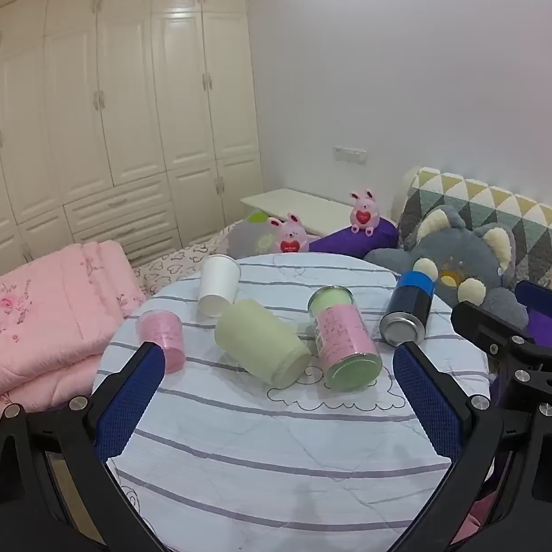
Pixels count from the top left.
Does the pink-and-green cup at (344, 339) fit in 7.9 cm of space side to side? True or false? true
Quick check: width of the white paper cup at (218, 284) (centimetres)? approx. 6.4 cm
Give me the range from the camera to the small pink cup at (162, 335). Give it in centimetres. approx. 32.5 cm
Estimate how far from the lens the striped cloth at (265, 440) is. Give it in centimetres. approx. 24.6 cm
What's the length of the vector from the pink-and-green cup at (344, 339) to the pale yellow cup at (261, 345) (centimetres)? approx. 9.2 cm
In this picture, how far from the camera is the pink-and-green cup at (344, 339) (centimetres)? approx. 28.6 cm
